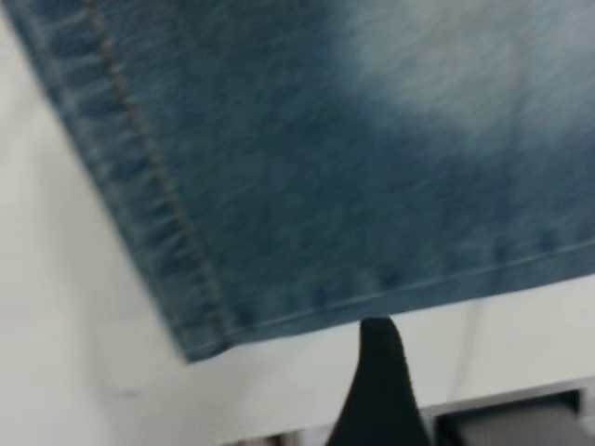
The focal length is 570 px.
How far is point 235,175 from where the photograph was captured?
0.183 m

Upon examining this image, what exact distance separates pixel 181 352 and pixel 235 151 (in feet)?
0.232

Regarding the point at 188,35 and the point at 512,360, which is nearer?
the point at 188,35

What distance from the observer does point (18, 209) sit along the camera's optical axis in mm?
181

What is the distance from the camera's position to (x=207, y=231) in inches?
7.36

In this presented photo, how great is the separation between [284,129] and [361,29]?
0.038m

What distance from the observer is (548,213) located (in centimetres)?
19.8

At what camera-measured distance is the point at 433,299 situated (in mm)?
205

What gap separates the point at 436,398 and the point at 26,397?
0.492 feet

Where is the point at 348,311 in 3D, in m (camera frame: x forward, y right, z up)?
(0.200, 0.015, -0.029)

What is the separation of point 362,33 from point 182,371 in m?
0.129

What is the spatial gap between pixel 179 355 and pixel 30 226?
0.066 m

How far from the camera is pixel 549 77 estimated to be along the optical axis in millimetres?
182

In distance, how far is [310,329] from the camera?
20.0cm

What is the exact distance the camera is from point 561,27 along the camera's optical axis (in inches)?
6.98

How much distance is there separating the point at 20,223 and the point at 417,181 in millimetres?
129

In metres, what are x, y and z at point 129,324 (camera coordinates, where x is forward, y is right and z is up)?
(0.197, -0.060, -0.033)

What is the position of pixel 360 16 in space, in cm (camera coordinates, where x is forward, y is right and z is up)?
(16.8, 1.6, 6.3)

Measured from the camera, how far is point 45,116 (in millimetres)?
174
